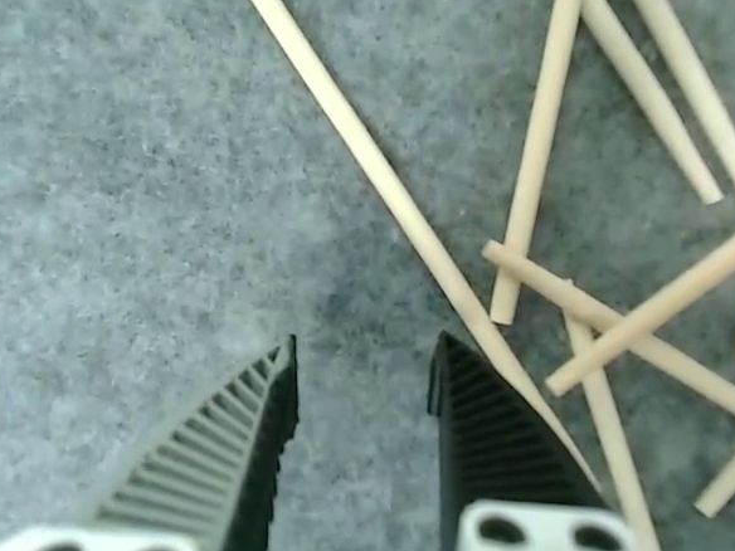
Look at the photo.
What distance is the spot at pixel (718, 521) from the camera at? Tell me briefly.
14.5 cm or so.
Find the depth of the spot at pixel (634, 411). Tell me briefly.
14.3 cm or so.
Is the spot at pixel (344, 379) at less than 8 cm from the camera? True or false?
False.
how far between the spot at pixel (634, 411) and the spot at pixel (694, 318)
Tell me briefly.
My estimate is 2.7 cm.
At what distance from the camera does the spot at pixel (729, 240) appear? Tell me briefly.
Close to 13.5 cm.
